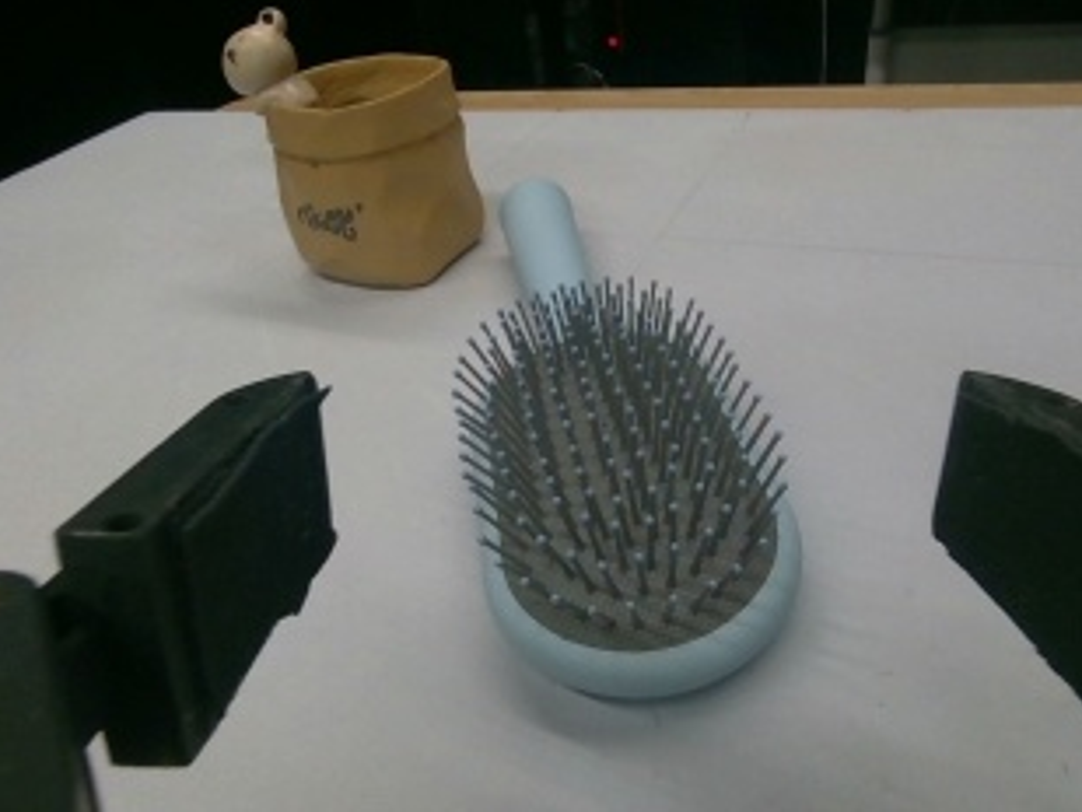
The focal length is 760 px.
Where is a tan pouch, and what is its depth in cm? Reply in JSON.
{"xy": [362, 173], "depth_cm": 28.4}
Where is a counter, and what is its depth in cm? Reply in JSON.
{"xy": [964, 271], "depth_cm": 26.0}
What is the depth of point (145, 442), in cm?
25.9
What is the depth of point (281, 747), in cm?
16.2
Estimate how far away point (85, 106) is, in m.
1.265
